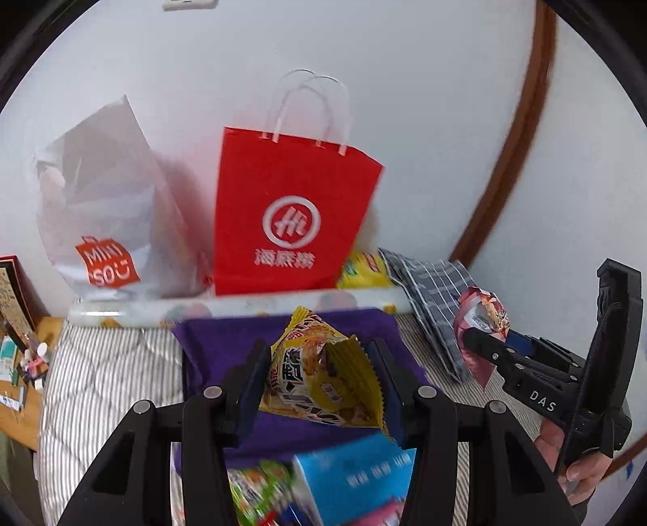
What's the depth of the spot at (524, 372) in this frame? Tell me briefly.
Depth: 10.8 centimetres.
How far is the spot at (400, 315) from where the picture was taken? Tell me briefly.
It's 50.8 centimetres away.
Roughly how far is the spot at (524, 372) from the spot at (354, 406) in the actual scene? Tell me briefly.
I'd say 11.4 centimetres.
